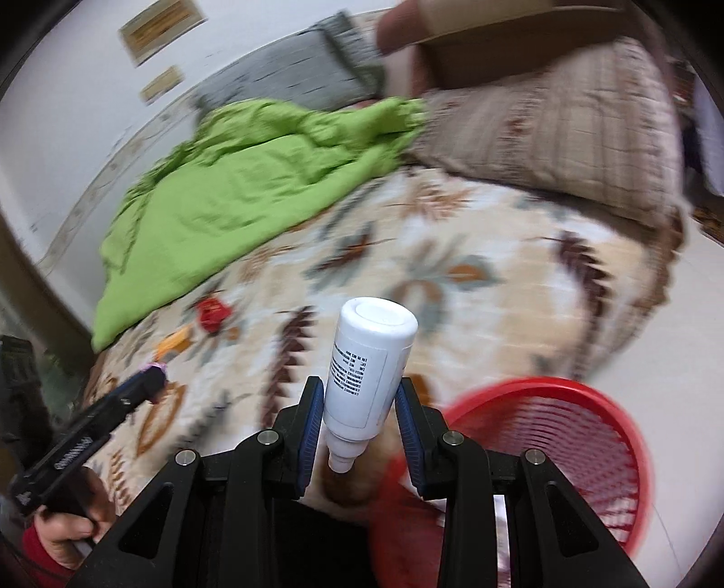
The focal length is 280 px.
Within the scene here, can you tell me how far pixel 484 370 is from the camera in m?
0.222

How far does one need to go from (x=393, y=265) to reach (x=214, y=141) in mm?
782

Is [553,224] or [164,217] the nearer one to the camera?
[553,224]

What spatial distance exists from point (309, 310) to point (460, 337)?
0.202m

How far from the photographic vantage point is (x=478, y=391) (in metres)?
0.193

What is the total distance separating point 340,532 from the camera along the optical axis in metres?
0.178

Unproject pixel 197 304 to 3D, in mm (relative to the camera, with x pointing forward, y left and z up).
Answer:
(575, 374, 20)

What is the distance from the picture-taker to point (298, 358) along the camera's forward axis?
31.0 centimetres

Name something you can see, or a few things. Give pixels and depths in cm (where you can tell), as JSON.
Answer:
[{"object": "orange packet", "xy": [174, 341], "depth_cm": 45.0}, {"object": "white plastic bottle", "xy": [369, 367], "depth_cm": 10.5}, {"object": "beige plaid pillow", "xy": [565, 135], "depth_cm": 24.5}, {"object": "red wrapper", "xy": [212, 311], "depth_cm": 43.6}, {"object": "red mesh basket", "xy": [565, 447]}]

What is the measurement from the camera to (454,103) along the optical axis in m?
0.506

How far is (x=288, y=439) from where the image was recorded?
0.264 ft

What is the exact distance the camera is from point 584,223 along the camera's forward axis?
0.833ft

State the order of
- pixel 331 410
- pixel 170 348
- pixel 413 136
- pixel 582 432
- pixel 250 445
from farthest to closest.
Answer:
pixel 413 136 → pixel 170 348 → pixel 582 432 → pixel 331 410 → pixel 250 445

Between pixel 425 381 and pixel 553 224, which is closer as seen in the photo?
pixel 425 381

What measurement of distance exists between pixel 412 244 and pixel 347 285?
0.348ft

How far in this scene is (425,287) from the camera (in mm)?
305

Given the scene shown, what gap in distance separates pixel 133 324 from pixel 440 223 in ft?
2.920

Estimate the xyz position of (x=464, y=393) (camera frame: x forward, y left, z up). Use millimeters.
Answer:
(218, -91, -69)
